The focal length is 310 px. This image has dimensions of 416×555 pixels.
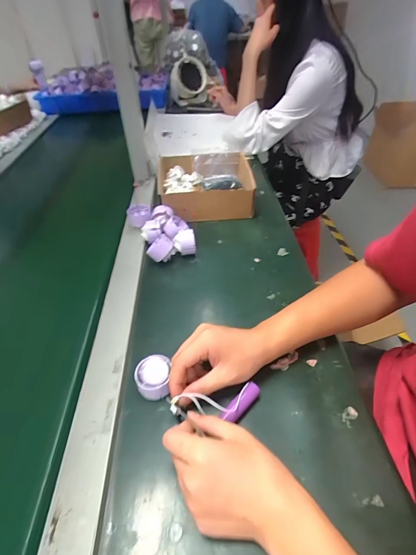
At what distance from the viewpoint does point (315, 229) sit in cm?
118.2

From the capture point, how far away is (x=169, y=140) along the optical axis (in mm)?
1037

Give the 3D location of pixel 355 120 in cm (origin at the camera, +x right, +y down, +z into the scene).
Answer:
(49.5, -52.9, 104.7)

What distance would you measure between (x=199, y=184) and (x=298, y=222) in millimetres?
522

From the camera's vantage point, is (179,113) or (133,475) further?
(179,113)

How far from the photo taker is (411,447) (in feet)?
1.27

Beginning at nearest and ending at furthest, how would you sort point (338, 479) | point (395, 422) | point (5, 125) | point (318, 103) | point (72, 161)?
point (338, 479) < point (395, 422) < point (318, 103) < point (5, 125) < point (72, 161)

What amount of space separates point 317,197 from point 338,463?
916 millimetres

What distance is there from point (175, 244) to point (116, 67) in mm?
352

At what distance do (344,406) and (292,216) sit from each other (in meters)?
0.85

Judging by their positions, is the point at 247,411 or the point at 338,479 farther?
the point at 247,411

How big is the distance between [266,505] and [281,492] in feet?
0.06

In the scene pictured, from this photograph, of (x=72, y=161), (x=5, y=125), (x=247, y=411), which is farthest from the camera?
(x=72, y=161)

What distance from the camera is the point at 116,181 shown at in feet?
4.24

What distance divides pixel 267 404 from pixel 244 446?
0.302 feet

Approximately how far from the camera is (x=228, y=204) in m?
0.65

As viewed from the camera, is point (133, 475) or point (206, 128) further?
point (206, 128)

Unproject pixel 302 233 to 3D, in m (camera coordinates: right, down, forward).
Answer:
(0.361, -0.168, 1.192)

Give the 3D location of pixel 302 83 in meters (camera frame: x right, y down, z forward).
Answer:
(0.250, -0.510, 0.820)

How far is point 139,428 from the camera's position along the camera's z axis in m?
0.36

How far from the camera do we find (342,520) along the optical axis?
293 mm

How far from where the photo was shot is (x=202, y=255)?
0.59 m

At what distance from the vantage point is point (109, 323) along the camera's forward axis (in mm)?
614
